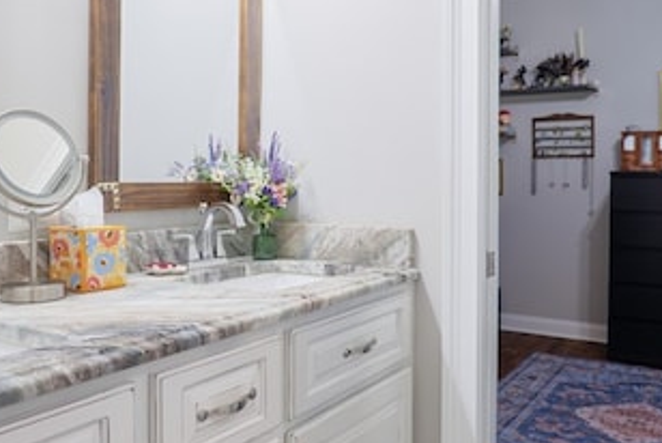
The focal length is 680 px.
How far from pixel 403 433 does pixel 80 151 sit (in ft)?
3.53

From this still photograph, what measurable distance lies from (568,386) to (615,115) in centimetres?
190

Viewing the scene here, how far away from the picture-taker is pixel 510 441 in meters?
2.99

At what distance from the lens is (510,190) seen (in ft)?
16.3

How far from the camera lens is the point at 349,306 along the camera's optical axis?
61.1 inches

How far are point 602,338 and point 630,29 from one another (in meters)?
2.07

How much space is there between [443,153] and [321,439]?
2.51 ft

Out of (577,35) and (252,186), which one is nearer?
(252,186)

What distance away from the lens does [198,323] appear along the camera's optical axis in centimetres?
114

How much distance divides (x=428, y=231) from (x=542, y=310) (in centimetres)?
337

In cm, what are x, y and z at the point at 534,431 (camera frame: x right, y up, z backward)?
(89, -91, -310)

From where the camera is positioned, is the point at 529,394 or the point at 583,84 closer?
the point at 529,394

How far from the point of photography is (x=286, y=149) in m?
2.07

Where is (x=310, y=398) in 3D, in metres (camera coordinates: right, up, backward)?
(-0.04, -0.36, -1.43)

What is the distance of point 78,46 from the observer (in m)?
1.56

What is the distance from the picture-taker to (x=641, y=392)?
12.0 feet

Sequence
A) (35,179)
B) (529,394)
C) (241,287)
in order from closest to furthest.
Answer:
(35,179) < (241,287) < (529,394)

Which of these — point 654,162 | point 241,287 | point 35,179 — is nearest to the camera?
point 35,179

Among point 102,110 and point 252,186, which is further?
point 252,186

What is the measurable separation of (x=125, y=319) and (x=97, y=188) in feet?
1.77

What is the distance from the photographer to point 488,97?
175cm

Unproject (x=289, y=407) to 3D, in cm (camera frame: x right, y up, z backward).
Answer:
(-8, -36, -137)

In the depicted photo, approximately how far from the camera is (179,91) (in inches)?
73.4
